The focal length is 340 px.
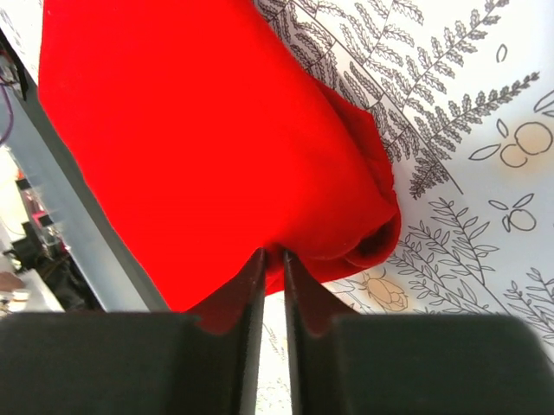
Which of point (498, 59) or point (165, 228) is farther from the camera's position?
point (165, 228)

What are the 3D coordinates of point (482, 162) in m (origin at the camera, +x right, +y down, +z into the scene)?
(0.061, -0.014, 0.100)

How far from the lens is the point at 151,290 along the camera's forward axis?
0.42 meters

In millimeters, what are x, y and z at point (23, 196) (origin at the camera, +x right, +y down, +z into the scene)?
(-646, -37, 856)

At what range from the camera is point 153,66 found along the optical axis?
15.8cm

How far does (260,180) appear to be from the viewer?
142mm

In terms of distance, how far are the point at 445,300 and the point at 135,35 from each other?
0.18 m

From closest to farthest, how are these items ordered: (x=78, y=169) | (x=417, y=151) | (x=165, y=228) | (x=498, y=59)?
(x=498, y=59) → (x=417, y=151) → (x=165, y=228) → (x=78, y=169)

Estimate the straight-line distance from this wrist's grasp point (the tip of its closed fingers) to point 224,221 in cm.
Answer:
3.2

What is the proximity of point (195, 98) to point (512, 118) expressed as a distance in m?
0.12

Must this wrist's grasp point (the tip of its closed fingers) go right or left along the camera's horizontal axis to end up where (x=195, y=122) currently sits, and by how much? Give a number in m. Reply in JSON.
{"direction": "left", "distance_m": 0.036}

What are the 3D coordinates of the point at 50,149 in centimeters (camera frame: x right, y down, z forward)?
(-33.1, -9.1, 49.1)

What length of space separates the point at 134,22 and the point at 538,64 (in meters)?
0.16

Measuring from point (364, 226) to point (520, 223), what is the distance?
0.149 ft

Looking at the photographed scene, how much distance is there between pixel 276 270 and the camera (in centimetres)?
14.7

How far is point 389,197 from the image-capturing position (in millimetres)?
121

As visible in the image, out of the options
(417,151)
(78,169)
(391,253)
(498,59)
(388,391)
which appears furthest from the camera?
(78,169)

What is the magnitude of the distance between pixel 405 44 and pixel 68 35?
19.2cm

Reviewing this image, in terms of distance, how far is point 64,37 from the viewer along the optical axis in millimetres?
199

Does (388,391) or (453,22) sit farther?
(453,22)

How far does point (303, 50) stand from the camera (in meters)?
0.13

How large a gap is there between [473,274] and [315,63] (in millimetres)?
93

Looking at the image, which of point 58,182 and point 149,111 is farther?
point 58,182

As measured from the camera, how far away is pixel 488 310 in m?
0.12

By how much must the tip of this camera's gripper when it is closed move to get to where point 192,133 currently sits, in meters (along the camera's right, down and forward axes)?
(-0.038, -0.055, 0.009)

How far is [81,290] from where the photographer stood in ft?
3.17

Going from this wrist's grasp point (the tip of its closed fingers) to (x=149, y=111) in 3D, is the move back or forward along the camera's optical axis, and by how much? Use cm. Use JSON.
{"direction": "forward", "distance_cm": 2.4}
